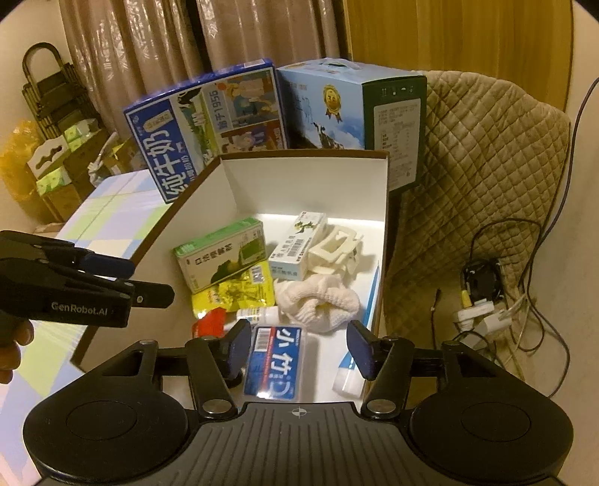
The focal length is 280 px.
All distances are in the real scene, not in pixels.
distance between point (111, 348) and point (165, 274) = 11 cm
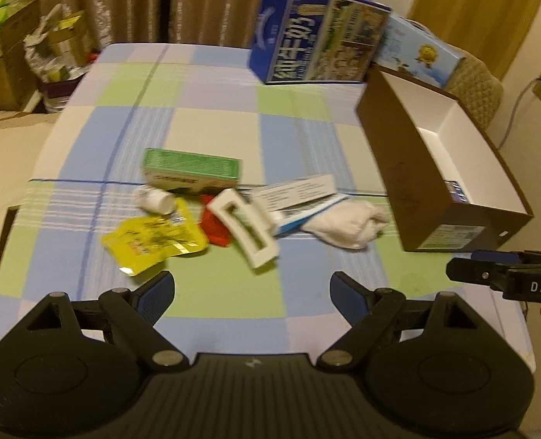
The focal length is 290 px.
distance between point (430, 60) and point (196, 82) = 53 cm
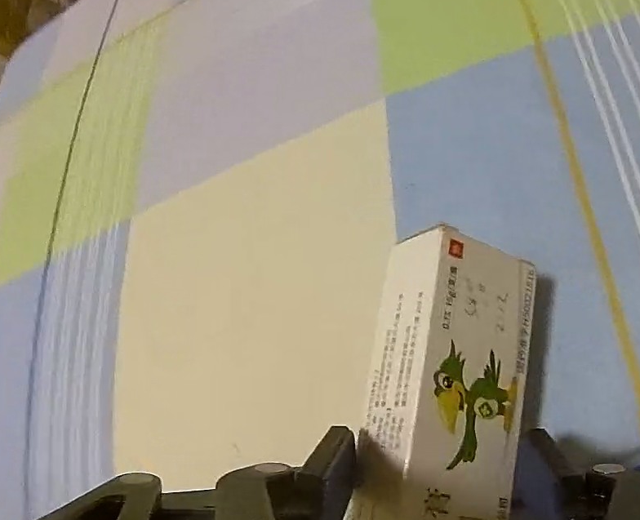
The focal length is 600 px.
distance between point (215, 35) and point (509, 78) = 19 cm
